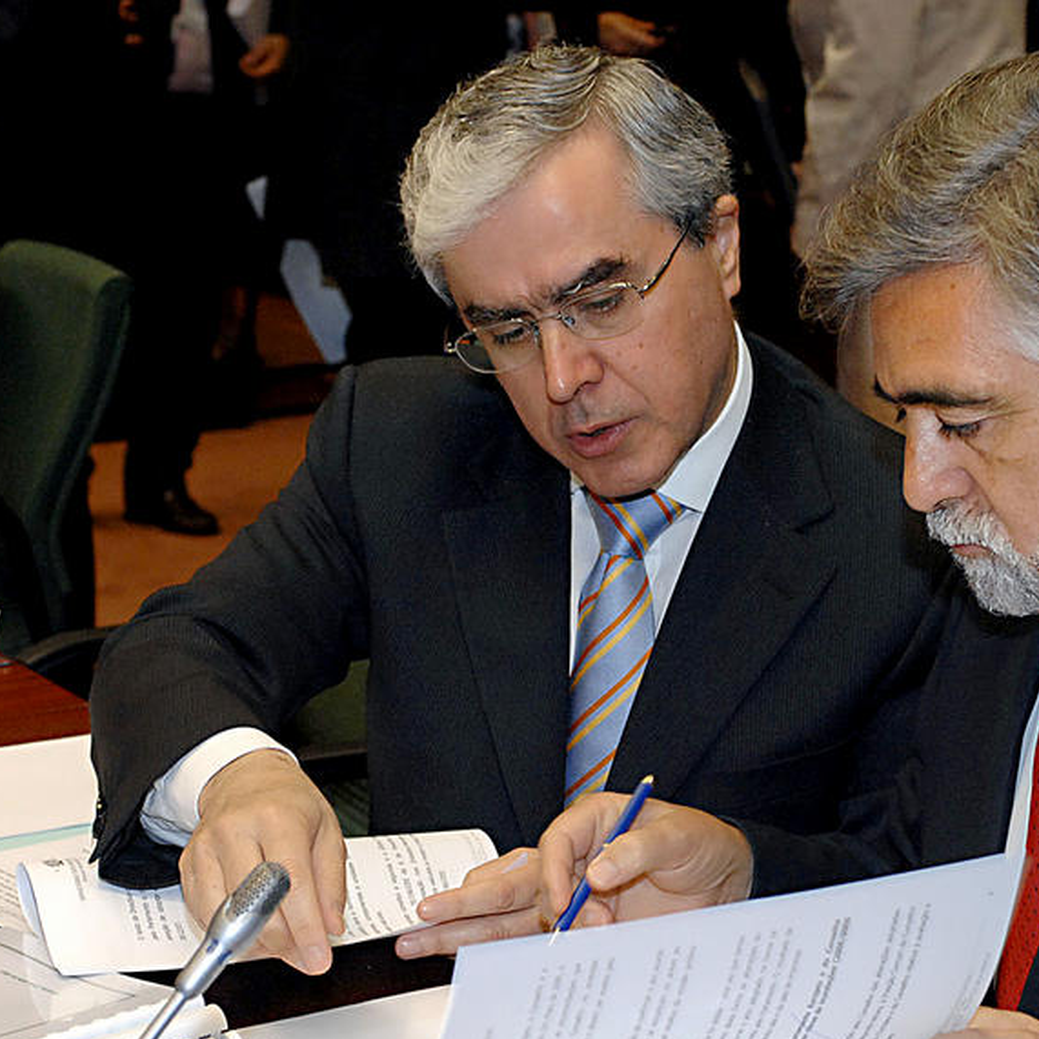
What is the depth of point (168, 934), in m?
1.636
